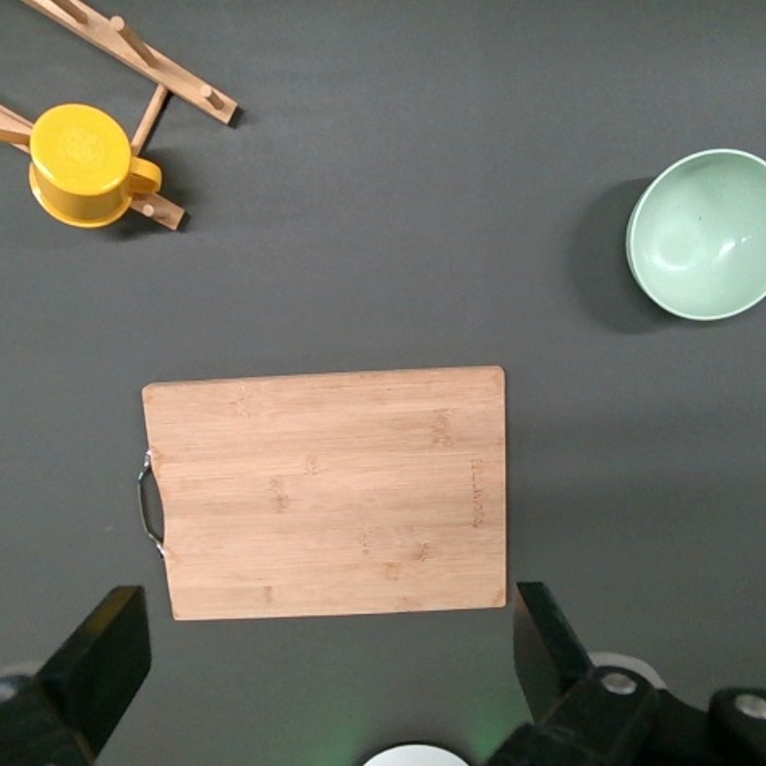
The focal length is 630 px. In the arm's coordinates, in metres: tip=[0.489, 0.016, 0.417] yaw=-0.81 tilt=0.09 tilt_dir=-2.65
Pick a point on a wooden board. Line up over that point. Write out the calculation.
Wooden board: at (323, 494)
Where the gripper would land: (372, 375)
Error right in the image ≈ -0.050 m
Error up in the image ≈ -0.113 m
Image right, in the arm's axes = (cos(yaw), sin(yaw)) = (cos(-0.81), sin(-0.81)) = (0.689, -0.724)
Image up, in the arm's axes = (-sin(yaw), cos(yaw)) = (0.724, 0.689)
Move = error right · image right + error up · image up = -0.050 · (0.689, -0.724) + (-0.113) · (0.724, 0.689) = (-0.116, -0.042) m
New position = tip + move = (0.489, 0.016) + (-0.116, -0.042) = (0.373, -0.026) m
Length of the move = √((-0.116)² + (-0.042)²) = 0.123 m
Lined up to begin with (within 0.02 m)? 0.123 ≥ 0.02, so no
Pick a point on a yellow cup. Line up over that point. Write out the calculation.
Yellow cup: at (85, 170)
Where the gripper would land: (372, 375)
Error right in the image ≈ -0.200 m
Error up in the image ≈ 0.168 m
Image right, in the arm's axes = (cos(yaw), sin(yaw)) = (cos(-0.81), sin(-0.81)) = (0.689, -0.724)
Image up, in the arm's axes = (-sin(yaw), cos(yaw)) = (0.724, 0.689)
Move = error right · image right + error up · image up = -0.200 · (0.689, -0.724) + 0.168 · (0.724, 0.689) = (-0.016, 0.261) m
New position = tip + move = (0.489, 0.016) + (-0.016, 0.261) = (0.473, 0.277) m
Length of the move = √((-0.016)² + 0.261²) = 0.261 m
Lined up to begin with (within 0.02 m)? 0.261 ≥ 0.02, so no
